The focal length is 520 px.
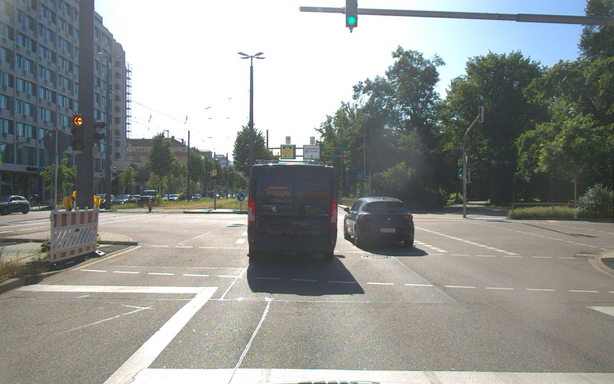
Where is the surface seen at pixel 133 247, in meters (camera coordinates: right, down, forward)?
(-4.98, 1.56, 14.40)

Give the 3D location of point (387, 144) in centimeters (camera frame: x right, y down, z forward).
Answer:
(807, -451, 5502)

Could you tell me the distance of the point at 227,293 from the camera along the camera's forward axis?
8259mm

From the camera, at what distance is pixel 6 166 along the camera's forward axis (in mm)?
63940

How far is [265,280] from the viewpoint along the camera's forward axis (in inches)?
368

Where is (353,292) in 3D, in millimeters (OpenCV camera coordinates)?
(670, 1616, 8434)

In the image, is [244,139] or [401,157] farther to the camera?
[401,157]

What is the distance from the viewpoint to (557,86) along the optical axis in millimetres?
42446

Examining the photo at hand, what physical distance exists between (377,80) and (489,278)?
59.7m

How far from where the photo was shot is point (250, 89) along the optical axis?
4286 centimetres

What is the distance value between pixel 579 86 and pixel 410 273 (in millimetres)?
33653

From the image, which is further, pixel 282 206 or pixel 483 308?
pixel 282 206

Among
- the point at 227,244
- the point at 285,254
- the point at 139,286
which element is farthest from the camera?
the point at 227,244

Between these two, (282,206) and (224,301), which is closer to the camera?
(224,301)

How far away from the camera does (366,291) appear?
27.9 feet

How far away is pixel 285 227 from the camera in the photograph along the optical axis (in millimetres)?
11306

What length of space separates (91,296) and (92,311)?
1.20 metres

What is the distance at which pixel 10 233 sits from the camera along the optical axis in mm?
19018

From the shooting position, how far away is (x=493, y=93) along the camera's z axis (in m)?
62.7

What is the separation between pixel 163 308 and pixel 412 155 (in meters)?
44.6

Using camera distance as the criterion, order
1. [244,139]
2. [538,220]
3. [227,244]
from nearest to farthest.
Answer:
[227,244] → [538,220] → [244,139]

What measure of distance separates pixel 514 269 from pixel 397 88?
2214 inches

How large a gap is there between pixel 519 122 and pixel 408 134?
13320mm
